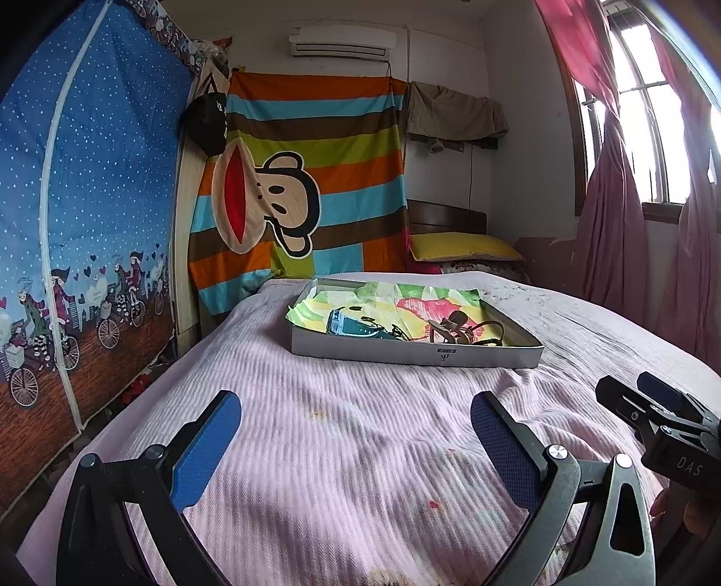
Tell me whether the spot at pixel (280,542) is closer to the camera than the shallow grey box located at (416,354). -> Yes
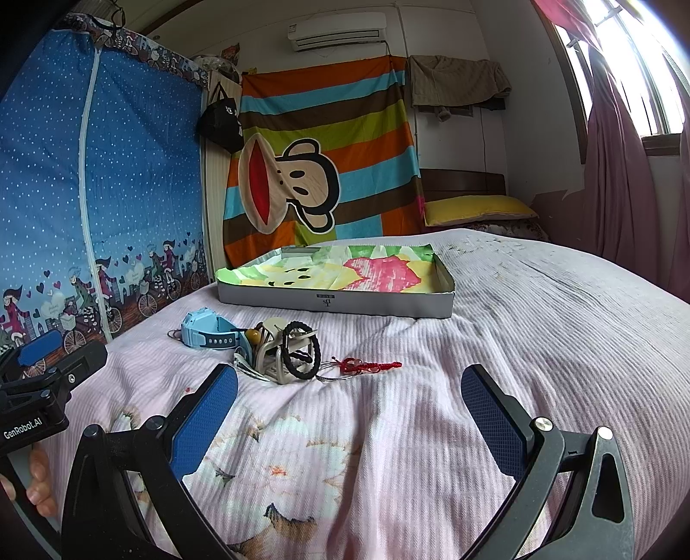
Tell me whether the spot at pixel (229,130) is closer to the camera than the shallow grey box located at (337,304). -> No
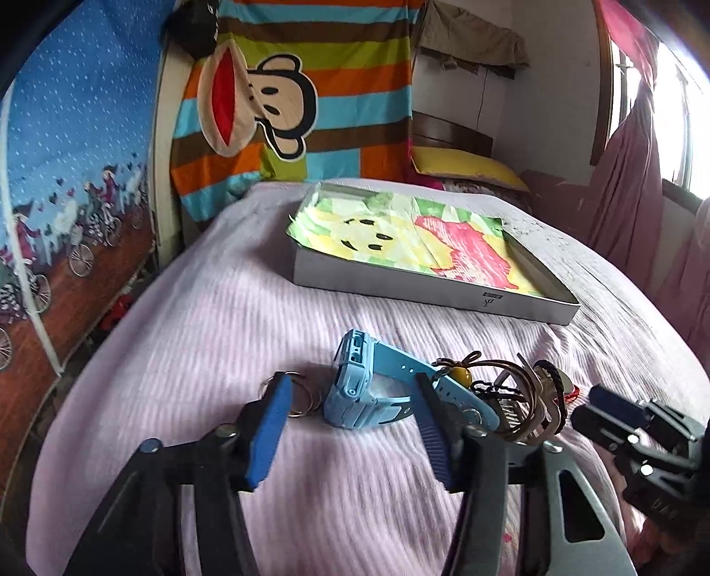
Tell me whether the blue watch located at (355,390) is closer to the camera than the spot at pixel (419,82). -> Yes
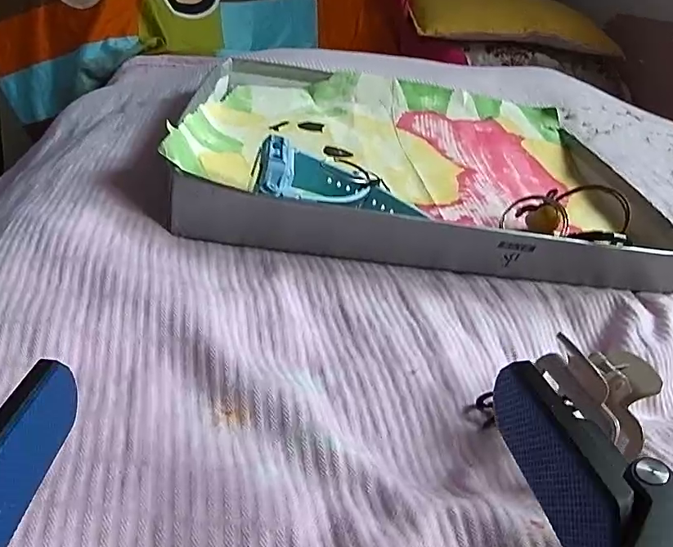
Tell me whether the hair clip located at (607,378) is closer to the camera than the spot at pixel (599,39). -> Yes
